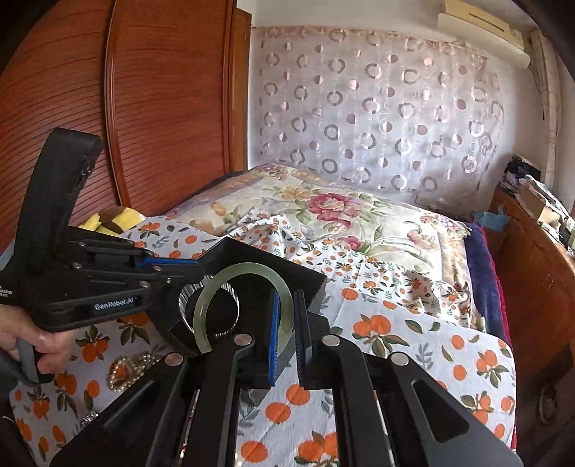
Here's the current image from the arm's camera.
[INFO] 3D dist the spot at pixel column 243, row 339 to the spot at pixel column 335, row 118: 2.03 meters
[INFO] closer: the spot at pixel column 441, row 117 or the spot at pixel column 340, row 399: The spot at pixel column 340, row 399
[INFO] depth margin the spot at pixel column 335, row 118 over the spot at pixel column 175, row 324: 1.51 meters
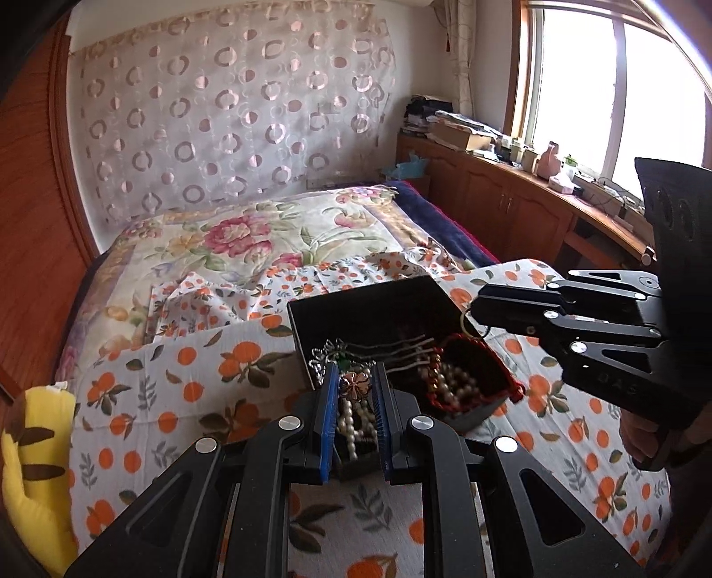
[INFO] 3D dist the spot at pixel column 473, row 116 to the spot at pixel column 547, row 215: 1.13 meters
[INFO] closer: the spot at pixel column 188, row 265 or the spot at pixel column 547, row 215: The spot at pixel column 188, row 265
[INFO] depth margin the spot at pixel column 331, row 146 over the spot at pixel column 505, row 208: 0.50 meters
